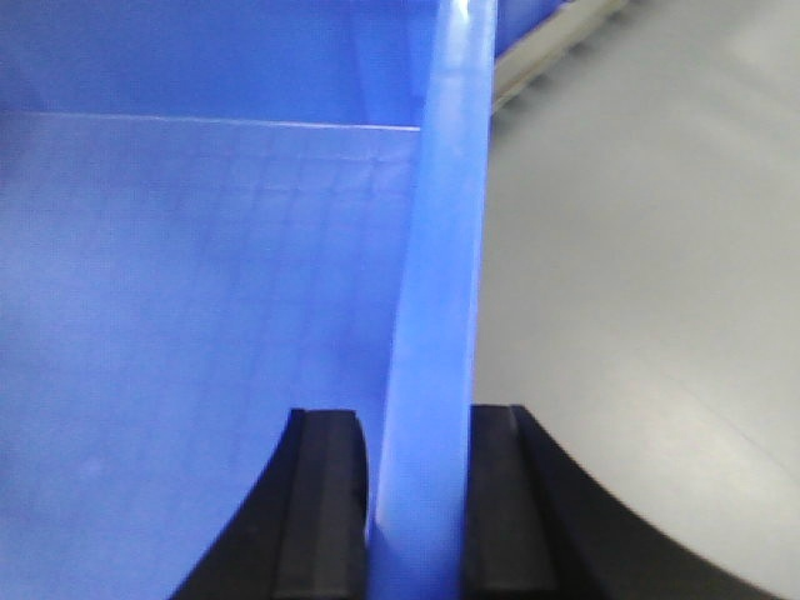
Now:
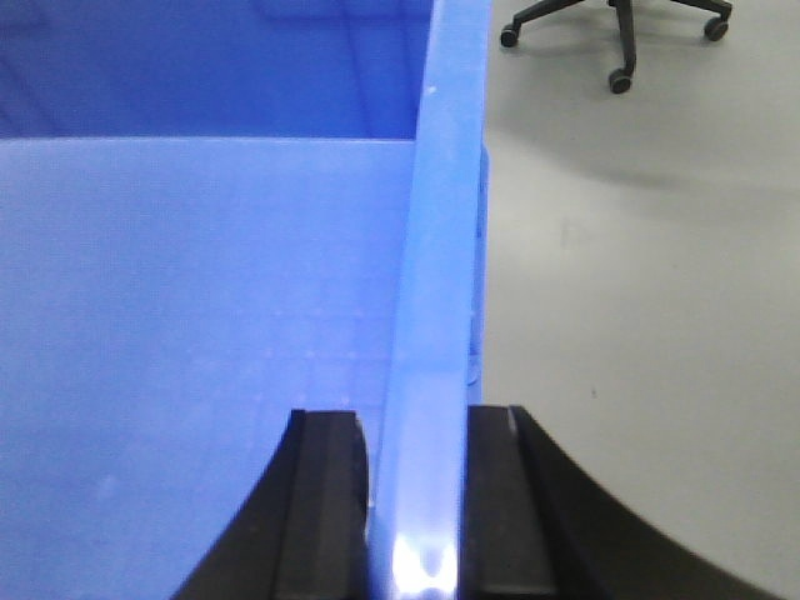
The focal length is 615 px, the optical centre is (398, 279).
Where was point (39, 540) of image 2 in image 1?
[13, 511]
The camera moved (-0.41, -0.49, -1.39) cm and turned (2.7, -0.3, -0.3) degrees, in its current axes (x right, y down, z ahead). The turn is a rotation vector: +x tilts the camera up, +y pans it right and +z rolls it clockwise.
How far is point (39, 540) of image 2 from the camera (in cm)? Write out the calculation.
Match in image 1: (13, 511)
Lens distortion: small
Corrected for the turn = (13, 511) rotated by (-2.7, 0.3, 0.3) degrees = (9, 542)
Disparity in x = 9 − 39 = -30 px
Pixels from centre = 9 − 398 = -389 px
Depth = (focal length × move right − pixels from centre × move ahead) / disparity = (615 × (-0.41) − (-389) × (-1.39)) / (-30) = (-252.15 − 540.71) / (-30) = -792.86 / (-30) = 26.4 cm
